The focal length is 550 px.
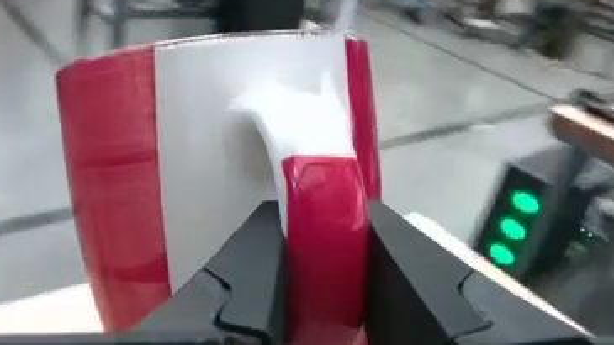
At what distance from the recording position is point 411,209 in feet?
8.026

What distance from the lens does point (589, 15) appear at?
4.998 meters

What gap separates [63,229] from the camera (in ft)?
6.177

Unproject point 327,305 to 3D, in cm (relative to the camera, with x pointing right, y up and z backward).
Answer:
(0.3, -2.1, -8.8)

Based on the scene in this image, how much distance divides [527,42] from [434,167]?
117.77 inches

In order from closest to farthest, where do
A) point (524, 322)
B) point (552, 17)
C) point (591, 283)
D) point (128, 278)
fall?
point (524, 322), point (128, 278), point (591, 283), point (552, 17)

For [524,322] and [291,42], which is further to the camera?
[291,42]

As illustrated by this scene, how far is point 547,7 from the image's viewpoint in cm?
504.1

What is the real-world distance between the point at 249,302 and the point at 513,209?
203.7cm

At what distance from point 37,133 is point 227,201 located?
2.554 m

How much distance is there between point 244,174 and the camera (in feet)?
0.341

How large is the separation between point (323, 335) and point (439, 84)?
13.440ft

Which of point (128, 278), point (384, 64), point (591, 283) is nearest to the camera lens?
point (128, 278)

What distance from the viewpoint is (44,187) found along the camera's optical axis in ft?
6.723

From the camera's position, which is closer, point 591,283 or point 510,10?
point 591,283

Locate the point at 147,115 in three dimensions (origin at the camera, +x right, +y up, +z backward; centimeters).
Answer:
(-3.1, 1.1, -10.5)

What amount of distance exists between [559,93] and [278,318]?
15.705 ft

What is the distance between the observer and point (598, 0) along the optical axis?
4.945 metres

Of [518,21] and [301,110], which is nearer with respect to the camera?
[301,110]

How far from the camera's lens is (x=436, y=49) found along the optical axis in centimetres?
483.3

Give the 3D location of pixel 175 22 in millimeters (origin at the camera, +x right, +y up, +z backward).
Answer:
(-874, 994, -3519)

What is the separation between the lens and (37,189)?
2.032 m
